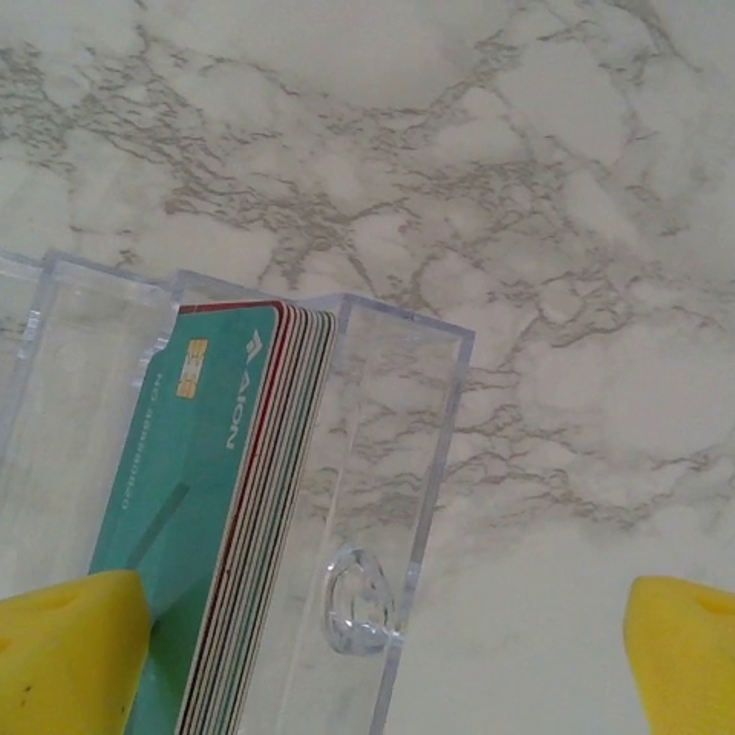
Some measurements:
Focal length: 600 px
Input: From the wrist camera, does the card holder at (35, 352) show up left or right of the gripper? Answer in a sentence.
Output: Compared with the jaws, the card holder at (35, 352) is off to the left.
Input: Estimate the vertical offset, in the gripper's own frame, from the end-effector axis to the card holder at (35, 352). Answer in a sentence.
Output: In the gripper's own frame, the card holder at (35, 352)'s up/down displacement from the approach line is 0.008 m up.
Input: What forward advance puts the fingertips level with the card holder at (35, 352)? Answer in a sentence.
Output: The gripper's remaining advance to be level with the card holder at (35, 352) is 0.080 m.
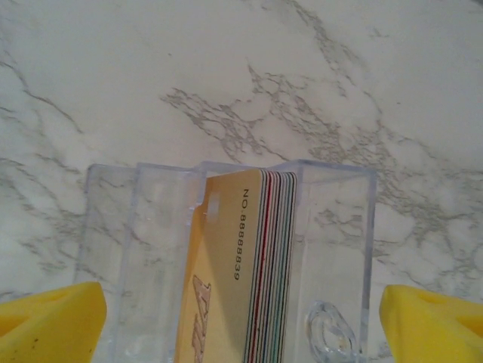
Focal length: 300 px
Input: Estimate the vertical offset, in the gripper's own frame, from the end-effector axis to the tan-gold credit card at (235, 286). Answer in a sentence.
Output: In the gripper's own frame, the tan-gold credit card at (235, 286)'s up/down displacement from the approach line is 0.013 m up.
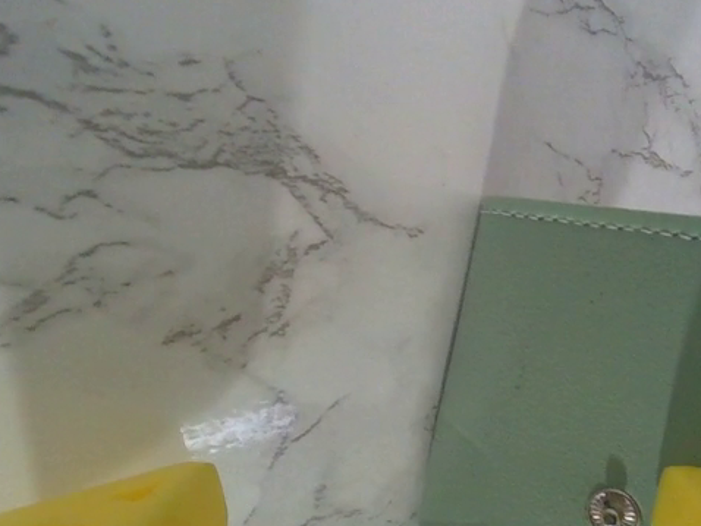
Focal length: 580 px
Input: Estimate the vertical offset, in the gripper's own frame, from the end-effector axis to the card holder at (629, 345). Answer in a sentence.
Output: In the gripper's own frame, the card holder at (629, 345)'s up/down displacement from the approach line is 0.018 m up.
